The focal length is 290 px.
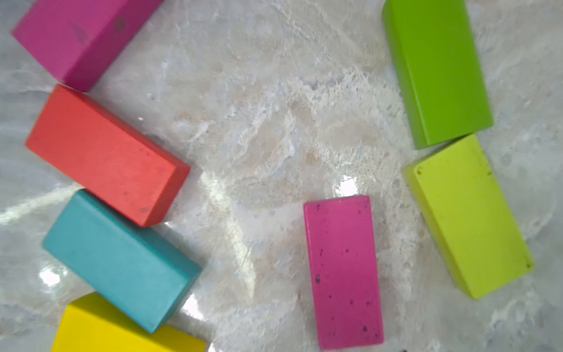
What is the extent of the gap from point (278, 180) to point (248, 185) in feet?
0.045

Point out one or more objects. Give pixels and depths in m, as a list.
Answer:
- green block (435, 61): 0.115 m
- plain magenta block (89, 11): 0.136 m
- speckled magenta block (343, 271): 0.117 m
- lime block (466, 217): 0.111 m

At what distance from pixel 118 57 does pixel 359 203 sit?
0.125 meters

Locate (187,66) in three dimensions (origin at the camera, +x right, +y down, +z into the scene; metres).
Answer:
(-0.041, -0.046, 0.143)

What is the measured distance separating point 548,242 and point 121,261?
0.193 m

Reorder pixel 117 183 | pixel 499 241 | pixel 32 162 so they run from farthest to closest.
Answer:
pixel 32 162 > pixel 117 183 > pixel 499 241

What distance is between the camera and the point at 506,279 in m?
0.108

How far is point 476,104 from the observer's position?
112 mm

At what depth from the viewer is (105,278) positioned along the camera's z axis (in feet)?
0.429

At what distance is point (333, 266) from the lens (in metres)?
0.118

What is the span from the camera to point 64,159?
5.27 inches

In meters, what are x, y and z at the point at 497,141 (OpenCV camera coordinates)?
(0.100, -0.015, 0.124)

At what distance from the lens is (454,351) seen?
0.408 ft

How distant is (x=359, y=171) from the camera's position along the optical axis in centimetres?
13.1

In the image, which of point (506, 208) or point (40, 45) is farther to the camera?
point (40, 45)

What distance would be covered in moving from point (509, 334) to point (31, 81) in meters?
0.249

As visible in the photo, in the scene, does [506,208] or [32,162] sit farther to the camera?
[32,162]

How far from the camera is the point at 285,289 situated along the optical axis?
0.135m
